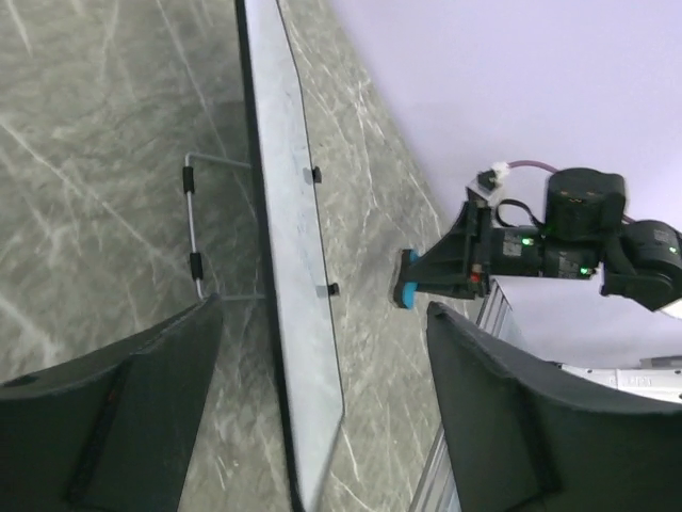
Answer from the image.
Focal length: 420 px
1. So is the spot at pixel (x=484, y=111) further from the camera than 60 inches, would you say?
No
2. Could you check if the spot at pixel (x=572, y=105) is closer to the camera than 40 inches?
Yes
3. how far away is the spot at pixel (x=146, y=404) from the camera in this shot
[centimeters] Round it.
The camera is 9 centimeters from the spot at pixel (x=146, y=404).
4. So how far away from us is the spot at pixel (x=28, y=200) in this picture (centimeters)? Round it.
Roughly 32 centimeters.
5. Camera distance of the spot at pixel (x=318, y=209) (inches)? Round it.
The depth is 21 inches.
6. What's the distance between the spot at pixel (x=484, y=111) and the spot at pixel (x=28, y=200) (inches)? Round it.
I get 27 inches.
